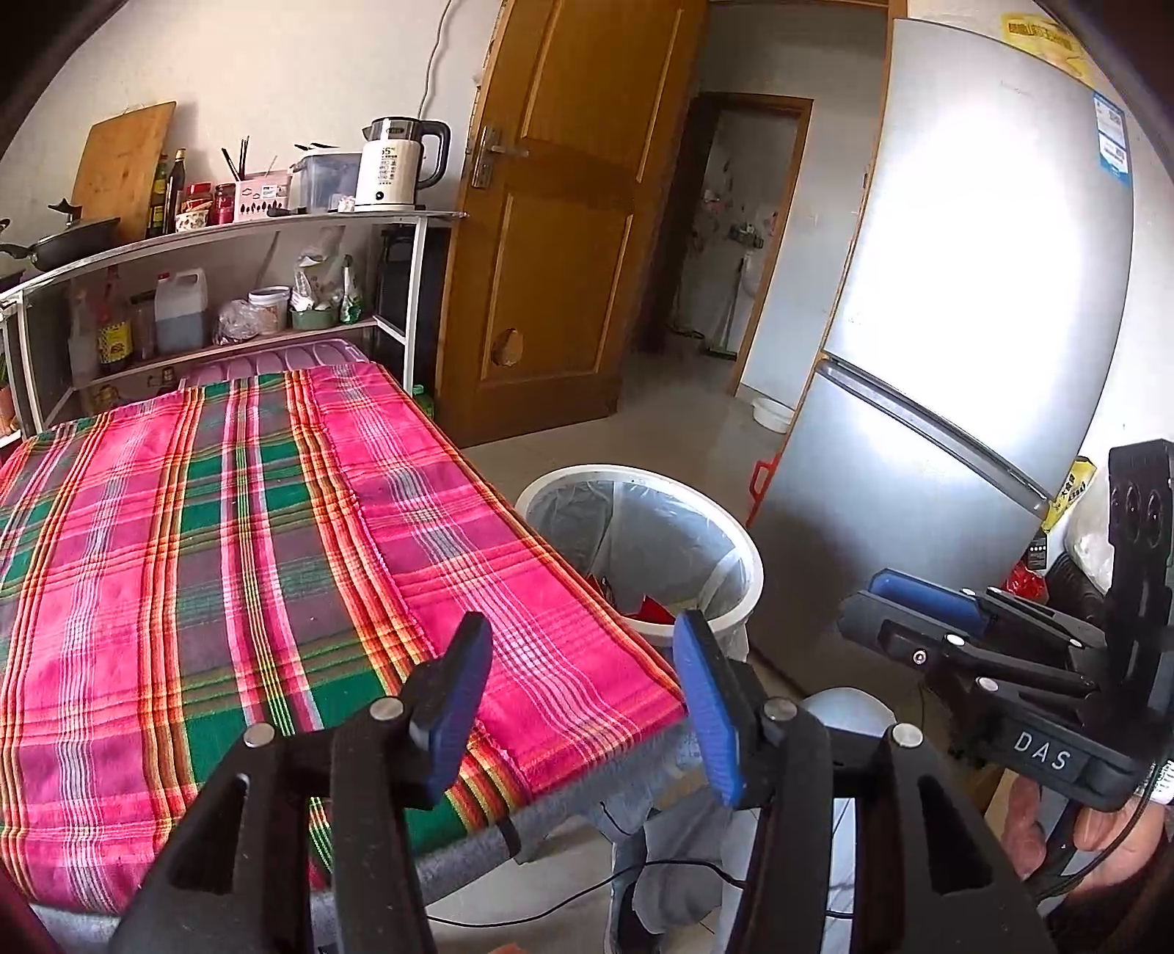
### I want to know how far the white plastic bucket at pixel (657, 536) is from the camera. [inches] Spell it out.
Twenty-one inches.

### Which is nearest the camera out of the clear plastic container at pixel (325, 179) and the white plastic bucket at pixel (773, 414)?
The clear plastic container.

